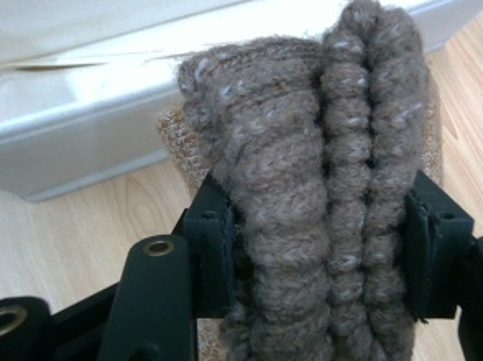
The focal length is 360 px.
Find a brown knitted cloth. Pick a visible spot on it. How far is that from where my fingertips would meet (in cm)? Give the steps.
Where the fingertips would meet: pixel (309, 191), depth ~ 11.2 cm
Brown knitted cloth: pixel (304, 110), depth ~ 8.2 cm
Forward = object depth - fingertip depth = 8.2 - 11.2 = -3.0 cm
Right of the fingertips ~ -0.4 cm
Down from the fingertips ~ -2.1 cm
Straight-line distance = sqrt(forward**2 + right**2 + down**2) = sqrt((-3.0)**2 + (-0.4)**2 + (-2.1)**2) = 3.7 cm
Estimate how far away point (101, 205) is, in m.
0.26
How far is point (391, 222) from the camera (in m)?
0.08
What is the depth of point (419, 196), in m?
0.08
